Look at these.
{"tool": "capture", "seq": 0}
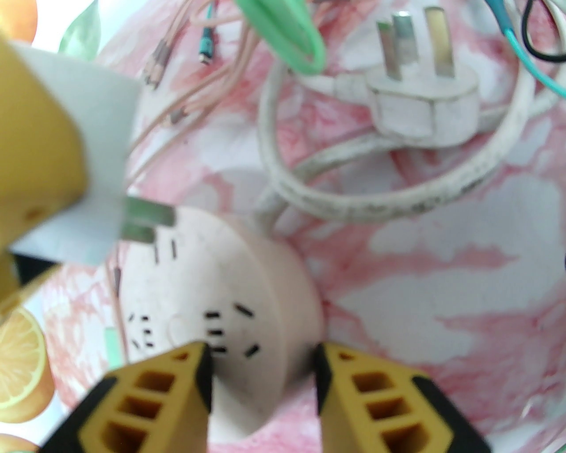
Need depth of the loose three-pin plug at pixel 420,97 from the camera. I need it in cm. 6.0cm
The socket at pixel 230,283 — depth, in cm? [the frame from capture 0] 9.3cm
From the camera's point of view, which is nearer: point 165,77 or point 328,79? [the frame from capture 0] Point 328,79
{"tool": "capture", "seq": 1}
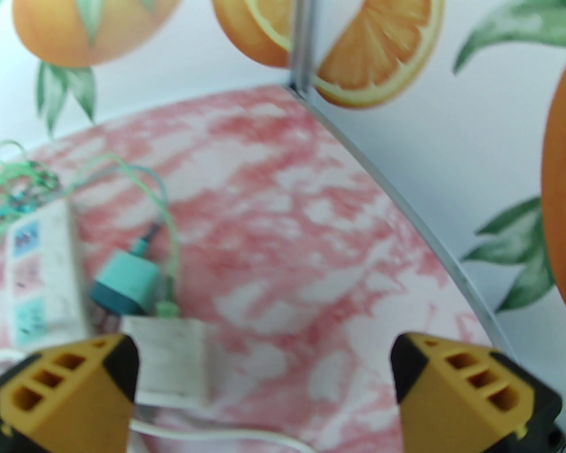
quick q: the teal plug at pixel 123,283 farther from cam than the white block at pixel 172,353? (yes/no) Yes
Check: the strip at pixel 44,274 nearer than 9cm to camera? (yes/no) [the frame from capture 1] No
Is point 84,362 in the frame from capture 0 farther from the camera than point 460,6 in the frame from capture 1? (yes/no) Yes
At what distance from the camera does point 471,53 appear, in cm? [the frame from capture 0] 7.5cm
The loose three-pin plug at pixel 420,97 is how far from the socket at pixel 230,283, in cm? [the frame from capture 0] 7.8cm
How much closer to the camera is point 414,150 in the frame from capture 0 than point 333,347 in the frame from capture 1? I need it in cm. 9.5cm
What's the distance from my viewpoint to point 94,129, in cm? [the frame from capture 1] 35.0cm
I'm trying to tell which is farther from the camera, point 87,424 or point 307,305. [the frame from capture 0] Point 307,305
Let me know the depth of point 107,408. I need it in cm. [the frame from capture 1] 6.5cm
